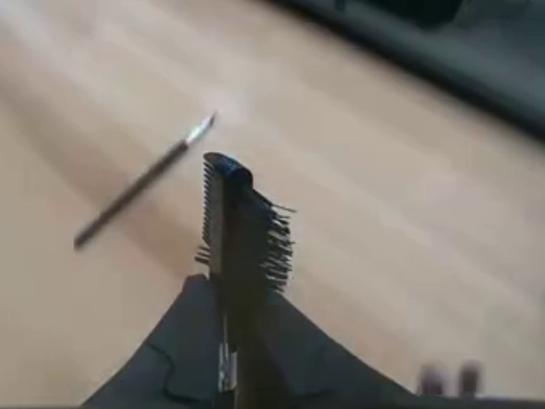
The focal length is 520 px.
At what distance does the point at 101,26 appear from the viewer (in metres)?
0.415

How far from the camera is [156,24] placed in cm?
43.2

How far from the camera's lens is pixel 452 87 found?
0.433 meters

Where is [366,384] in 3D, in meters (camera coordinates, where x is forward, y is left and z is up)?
(0.067, -0.011, -0.022)

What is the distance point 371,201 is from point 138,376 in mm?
286

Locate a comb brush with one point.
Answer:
(244, 233)

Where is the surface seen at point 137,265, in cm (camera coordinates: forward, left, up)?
(26.7, 7.2, -3.2)

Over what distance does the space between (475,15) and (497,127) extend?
2428mm

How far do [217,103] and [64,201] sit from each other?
139 millimetres

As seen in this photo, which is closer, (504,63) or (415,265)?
(415,265)

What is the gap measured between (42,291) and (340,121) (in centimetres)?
23.9

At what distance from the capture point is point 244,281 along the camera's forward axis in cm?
10.2

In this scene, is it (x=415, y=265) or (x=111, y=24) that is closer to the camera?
(x=415, y=265)

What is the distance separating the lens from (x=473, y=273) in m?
0.315

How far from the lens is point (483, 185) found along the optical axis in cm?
37.0

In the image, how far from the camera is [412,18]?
247.0 cm

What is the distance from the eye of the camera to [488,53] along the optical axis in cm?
237.4

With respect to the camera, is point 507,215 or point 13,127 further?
point 507,215
